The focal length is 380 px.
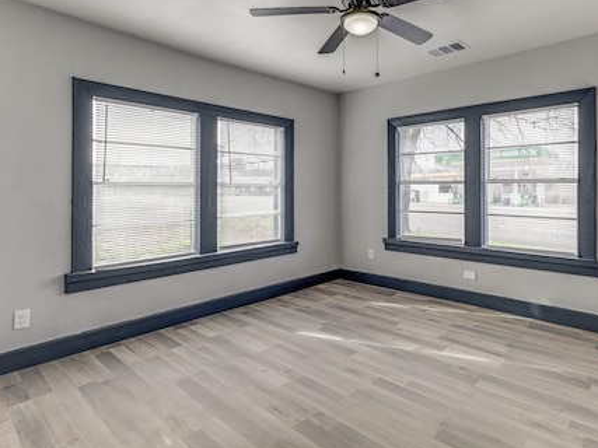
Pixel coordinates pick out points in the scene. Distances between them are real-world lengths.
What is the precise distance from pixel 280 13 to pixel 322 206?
10.4 ft

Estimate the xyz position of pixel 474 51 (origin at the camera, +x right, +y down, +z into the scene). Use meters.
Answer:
(1.77, -1.74, 3.51)

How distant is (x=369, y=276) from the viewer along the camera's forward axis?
512cm

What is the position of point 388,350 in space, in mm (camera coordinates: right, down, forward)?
(754, 1034, 3080)

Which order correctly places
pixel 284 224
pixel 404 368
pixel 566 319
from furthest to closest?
pixel 284 224
pixel 566 319
pixel 404 368

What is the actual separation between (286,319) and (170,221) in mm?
1520

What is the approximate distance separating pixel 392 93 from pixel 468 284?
2556 mm

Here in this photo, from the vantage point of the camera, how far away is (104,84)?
3392 millimetres

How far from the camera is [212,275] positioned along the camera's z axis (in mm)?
4212

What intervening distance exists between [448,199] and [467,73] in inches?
56.9

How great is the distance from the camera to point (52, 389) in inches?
110

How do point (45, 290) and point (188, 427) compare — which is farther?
point (45, 290)

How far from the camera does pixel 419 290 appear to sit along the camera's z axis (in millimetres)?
4536

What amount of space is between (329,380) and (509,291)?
2269 mm

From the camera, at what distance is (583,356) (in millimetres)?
2741

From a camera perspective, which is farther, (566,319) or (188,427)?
(566,319)

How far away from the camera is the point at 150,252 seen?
385cm

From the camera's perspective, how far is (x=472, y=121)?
12.9 ft

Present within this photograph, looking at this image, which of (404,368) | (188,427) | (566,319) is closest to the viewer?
(188,427)

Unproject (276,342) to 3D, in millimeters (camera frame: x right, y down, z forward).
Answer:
(-165, 1017, 3383)

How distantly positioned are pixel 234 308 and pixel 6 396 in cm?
199

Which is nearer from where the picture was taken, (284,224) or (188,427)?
(188,427)

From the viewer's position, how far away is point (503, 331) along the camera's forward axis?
332 centimetres
